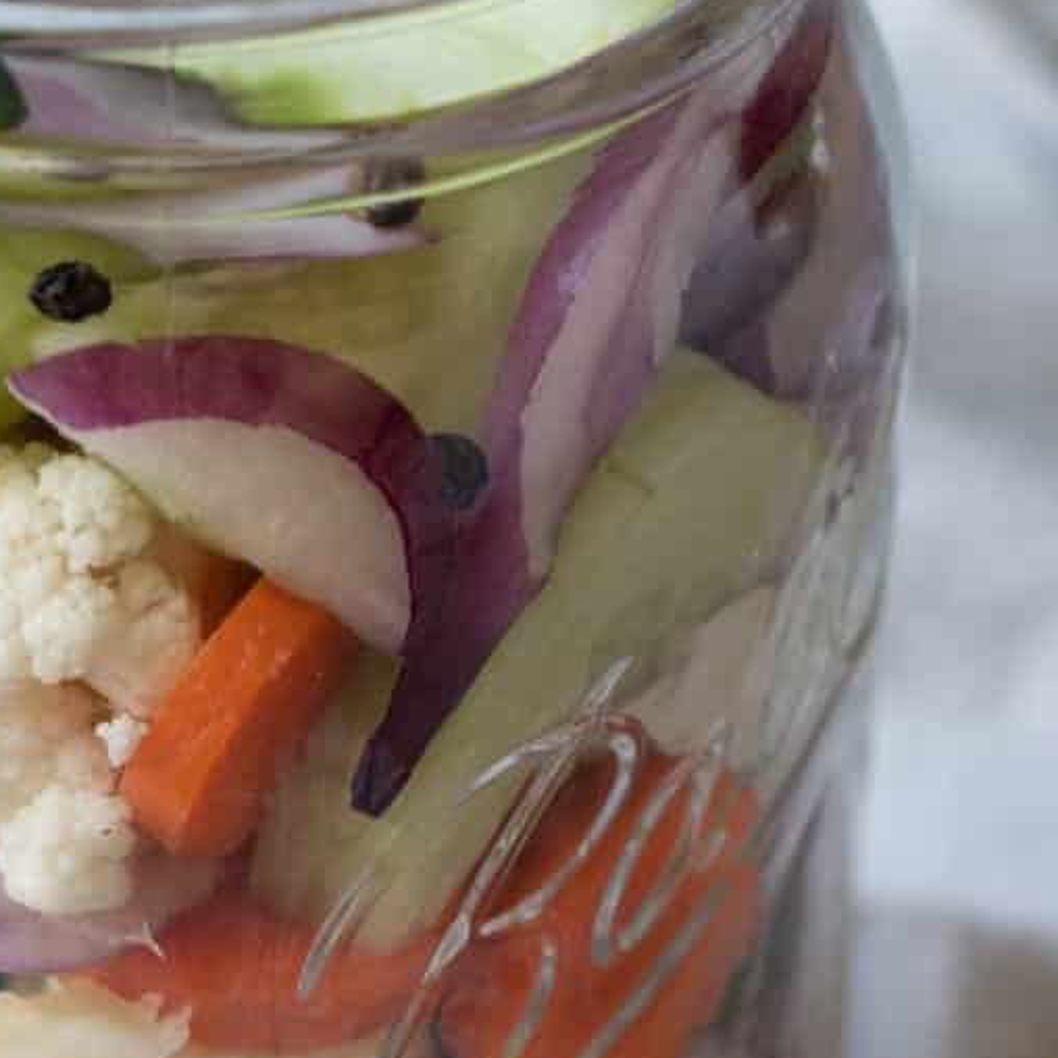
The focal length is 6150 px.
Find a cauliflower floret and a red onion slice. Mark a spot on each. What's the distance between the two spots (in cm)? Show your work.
Cauliflower floret: at (28, 663), depth ≈ 36.8 cm
Red onion slice: at (563, 398), depth ≈ 37.2 cm
Offset in the image plane ≈ 3.6 cm
Depth offset = 37.2 - 36.8 = 0.4 cm
Distance = √(offset in the image plane² + depth offset²) = √(3.6² + 0.4²) = 3.6 cm
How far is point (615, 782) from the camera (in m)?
0.394
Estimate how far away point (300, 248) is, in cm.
36.8
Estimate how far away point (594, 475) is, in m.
0.377
